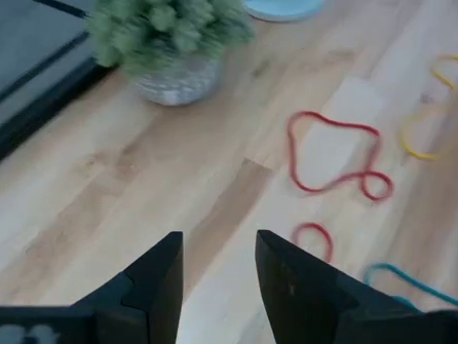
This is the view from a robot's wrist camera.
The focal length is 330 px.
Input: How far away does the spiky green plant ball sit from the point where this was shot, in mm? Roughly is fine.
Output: 255
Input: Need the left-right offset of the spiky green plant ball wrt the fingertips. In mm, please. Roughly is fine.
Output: left 45
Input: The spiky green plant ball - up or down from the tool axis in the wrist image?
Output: up
